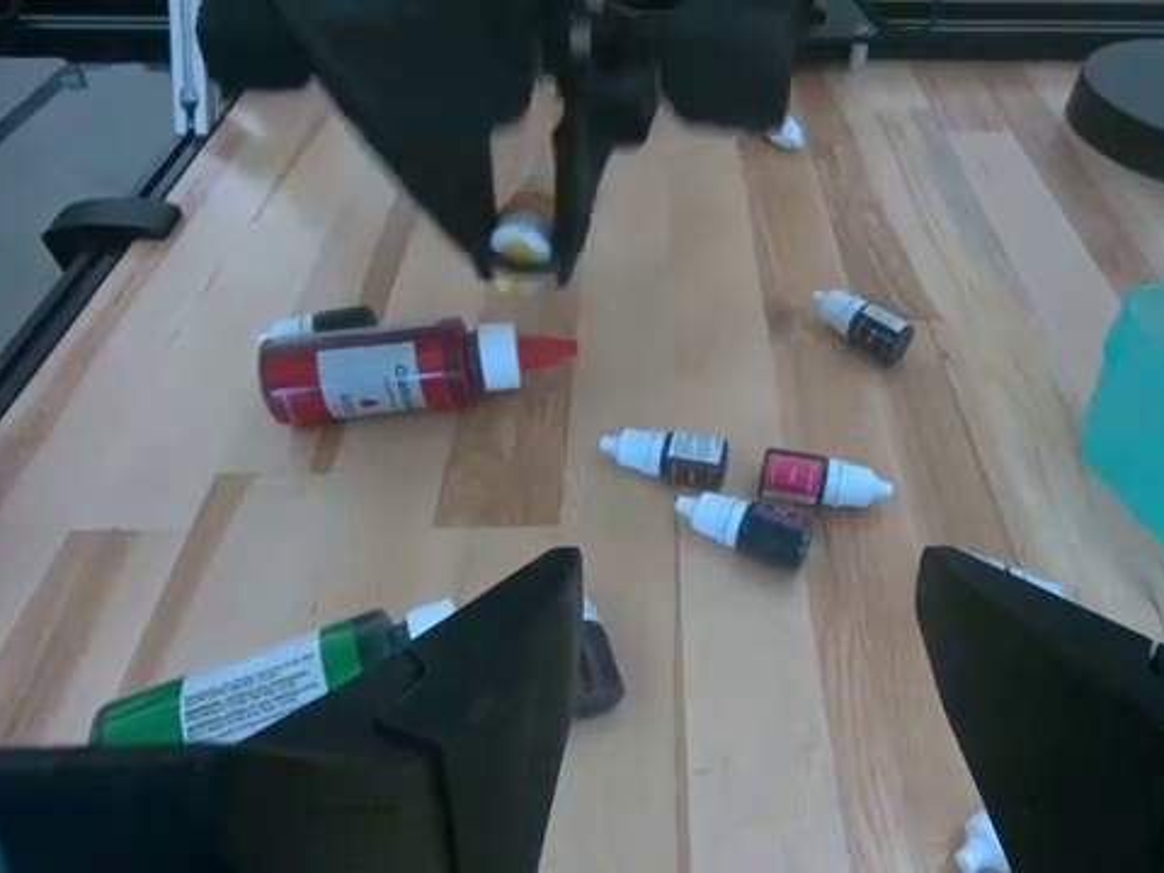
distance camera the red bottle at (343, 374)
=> 300mm, roughly.
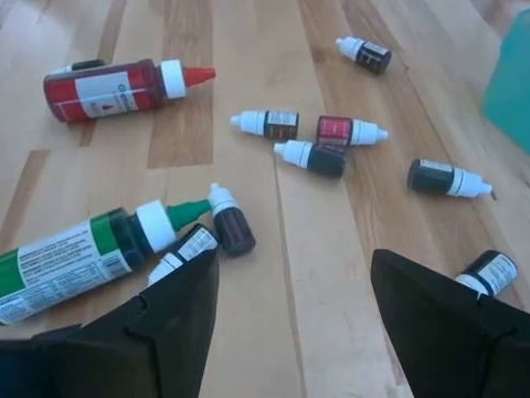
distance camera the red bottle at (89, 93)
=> 254mm, roughly.
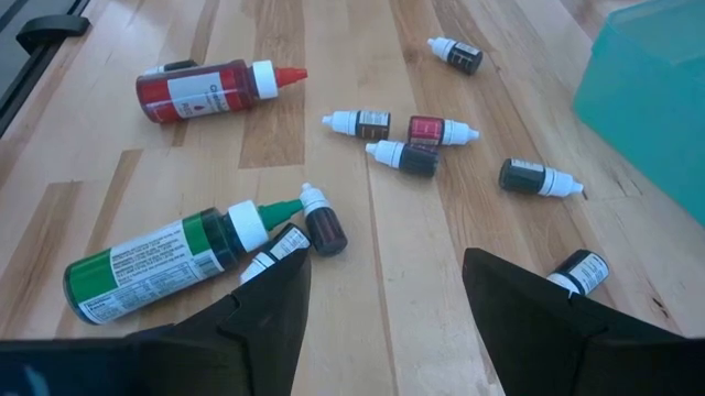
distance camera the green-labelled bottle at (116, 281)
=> 172mm, roughly.
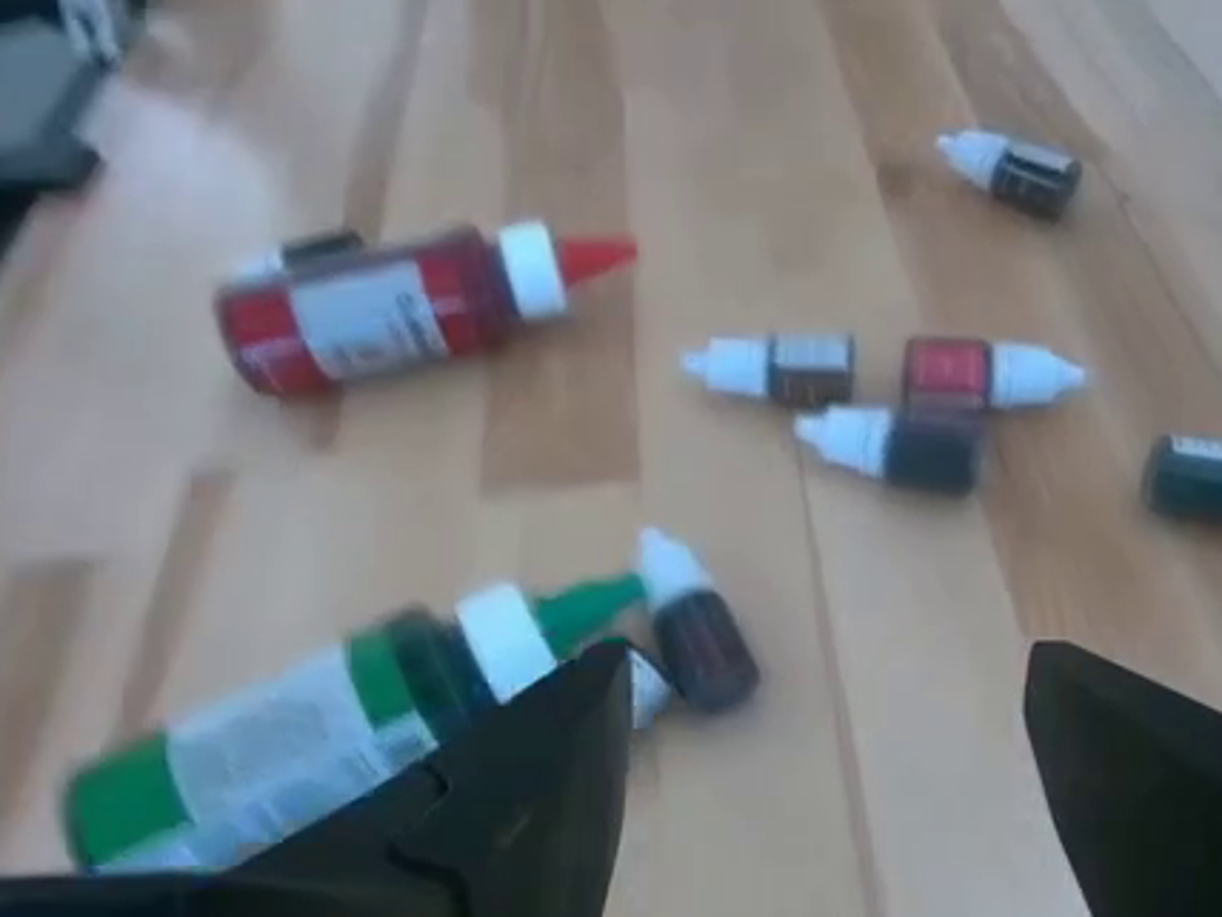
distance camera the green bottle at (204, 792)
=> 179mm, roughly.
